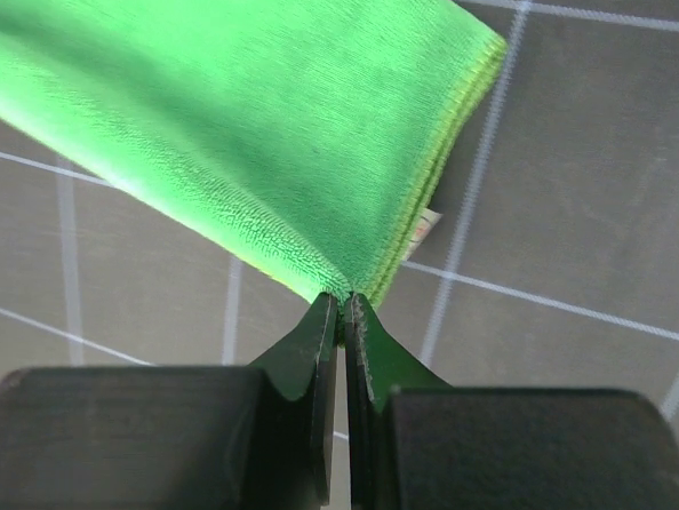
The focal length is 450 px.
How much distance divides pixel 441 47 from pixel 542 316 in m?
0.119

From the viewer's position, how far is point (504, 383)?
8.18 inches

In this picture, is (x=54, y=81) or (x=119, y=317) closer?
(x=54, y=81)

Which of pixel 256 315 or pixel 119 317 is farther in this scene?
pixel 119 317

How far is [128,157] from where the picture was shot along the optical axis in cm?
15.5

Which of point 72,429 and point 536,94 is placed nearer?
point 72,429

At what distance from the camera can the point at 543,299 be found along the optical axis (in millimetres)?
189

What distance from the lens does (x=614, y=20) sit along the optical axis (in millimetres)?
151

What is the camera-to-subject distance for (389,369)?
0.084 meters

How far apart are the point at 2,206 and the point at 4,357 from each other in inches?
4.63

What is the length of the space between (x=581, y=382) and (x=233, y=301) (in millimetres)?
173

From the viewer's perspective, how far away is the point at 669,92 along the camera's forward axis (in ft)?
0.501

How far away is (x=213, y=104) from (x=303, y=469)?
0.166 m

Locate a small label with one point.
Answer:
(418, 230)

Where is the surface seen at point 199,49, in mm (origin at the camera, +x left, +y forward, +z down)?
(61, 193, -89)

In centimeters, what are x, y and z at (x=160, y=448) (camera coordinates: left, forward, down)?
(1.2, 3.1, 1.3)

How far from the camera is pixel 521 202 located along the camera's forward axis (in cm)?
18.0

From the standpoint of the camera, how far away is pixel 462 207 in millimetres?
188
